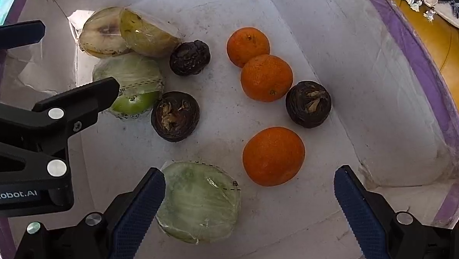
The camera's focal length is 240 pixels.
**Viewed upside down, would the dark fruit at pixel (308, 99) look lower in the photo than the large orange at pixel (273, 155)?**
yes

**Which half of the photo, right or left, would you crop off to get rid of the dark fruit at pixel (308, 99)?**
right

